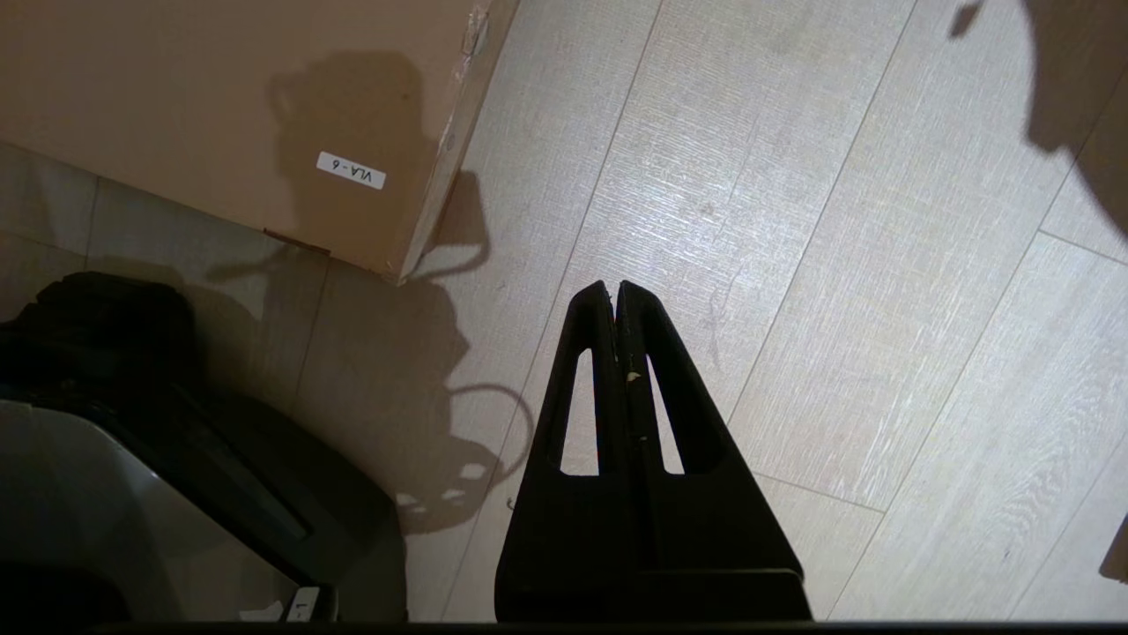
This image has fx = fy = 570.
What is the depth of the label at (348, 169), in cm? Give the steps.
Actual size ≈ 4.1 cm
Edges: (317, 158), (384, 182)
Size in pixels = √((384 − 317)² + (182 − 158)²) = 71 px
Distance from the camera = focal length × actual size ÷ size in pixels = 570 × 4.1 ÷ 71 = 32.9 cm
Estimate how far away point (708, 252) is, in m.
0.494
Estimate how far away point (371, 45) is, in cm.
32.1
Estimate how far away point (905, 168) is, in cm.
47.7
